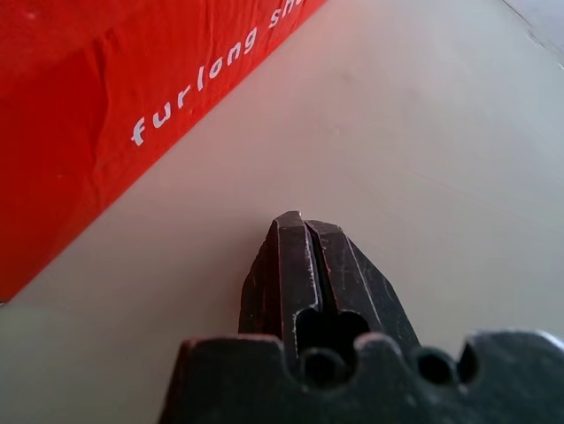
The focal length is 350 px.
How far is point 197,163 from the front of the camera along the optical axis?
0.373 feet

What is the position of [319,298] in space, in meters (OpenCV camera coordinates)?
(0.007, 0.015, 0.063)

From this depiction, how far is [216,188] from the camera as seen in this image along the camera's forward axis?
11.3cm

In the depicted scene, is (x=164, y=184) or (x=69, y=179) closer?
(x=69, y=179)

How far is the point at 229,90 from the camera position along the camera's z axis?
0.12 metres

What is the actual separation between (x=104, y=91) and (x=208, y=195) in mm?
47

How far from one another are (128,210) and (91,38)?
2.08 inches

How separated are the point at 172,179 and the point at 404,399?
0.09 m

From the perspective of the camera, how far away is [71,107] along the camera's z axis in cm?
6.5

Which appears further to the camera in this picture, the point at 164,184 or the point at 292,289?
the point at 164,184

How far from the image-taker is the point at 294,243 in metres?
0.07

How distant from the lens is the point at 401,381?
2.05 inches

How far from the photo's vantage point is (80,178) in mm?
79

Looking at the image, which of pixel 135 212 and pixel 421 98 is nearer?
pixel 135 212

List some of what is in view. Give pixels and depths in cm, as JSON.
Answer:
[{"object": "box", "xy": [88, 106], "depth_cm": 6.7}]

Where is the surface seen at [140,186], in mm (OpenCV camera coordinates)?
(-43, -8, 106)

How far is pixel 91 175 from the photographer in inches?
3.21
